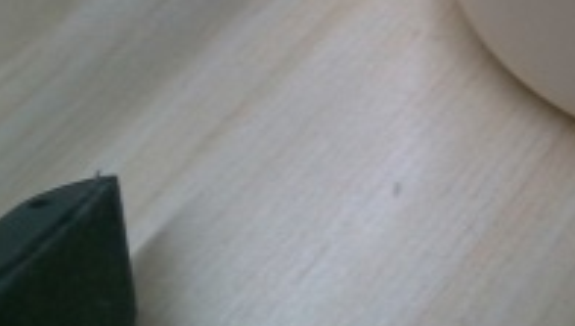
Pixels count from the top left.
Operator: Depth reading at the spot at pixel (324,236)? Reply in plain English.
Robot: Approximately 10.2 cm.
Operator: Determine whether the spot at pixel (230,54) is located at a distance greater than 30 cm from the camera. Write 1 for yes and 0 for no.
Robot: 0
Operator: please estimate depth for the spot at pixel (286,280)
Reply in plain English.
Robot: It's 9.9 cm away.
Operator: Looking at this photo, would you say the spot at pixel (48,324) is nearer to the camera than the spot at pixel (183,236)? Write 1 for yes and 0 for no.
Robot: 1
